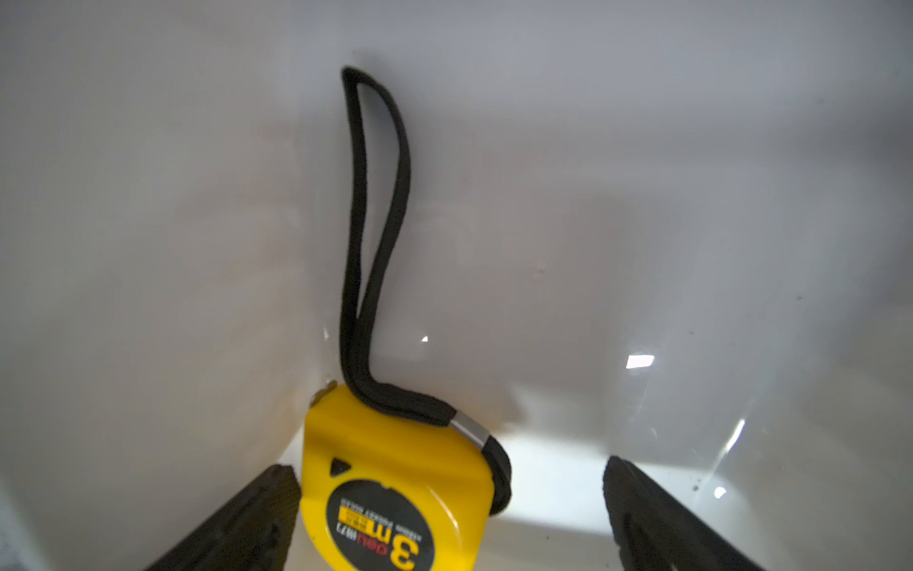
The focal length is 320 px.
Prompt: left or right to line up w/ the tape measure at (395, 494)?
Response: left

